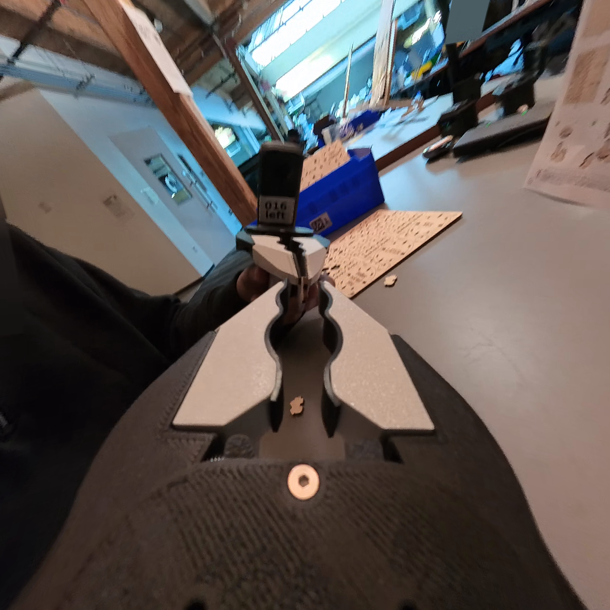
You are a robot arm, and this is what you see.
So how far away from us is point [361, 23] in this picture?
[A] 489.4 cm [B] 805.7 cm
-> A
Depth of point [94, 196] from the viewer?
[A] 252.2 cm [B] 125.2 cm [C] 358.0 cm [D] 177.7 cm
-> C
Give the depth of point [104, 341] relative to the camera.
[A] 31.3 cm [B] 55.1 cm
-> A
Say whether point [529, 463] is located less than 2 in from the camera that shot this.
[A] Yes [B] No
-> B
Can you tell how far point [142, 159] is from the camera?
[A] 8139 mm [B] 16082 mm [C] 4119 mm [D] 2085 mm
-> C
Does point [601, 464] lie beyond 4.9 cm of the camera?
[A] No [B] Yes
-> B
